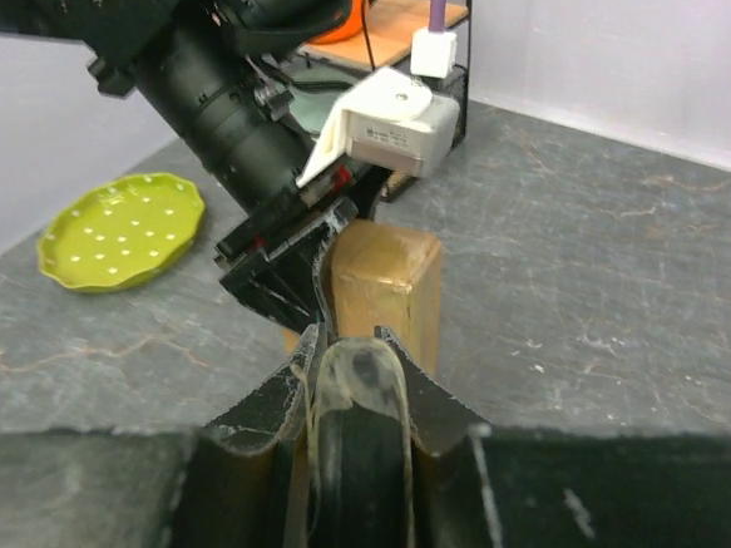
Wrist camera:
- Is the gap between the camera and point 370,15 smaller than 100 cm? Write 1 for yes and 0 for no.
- 1
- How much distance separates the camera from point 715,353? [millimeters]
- Roughly 416 mm.
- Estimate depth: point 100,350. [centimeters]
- Roughly 48.5 cm.
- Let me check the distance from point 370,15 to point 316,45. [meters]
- Roughly 0.079 m.
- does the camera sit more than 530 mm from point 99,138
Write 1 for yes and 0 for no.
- 1
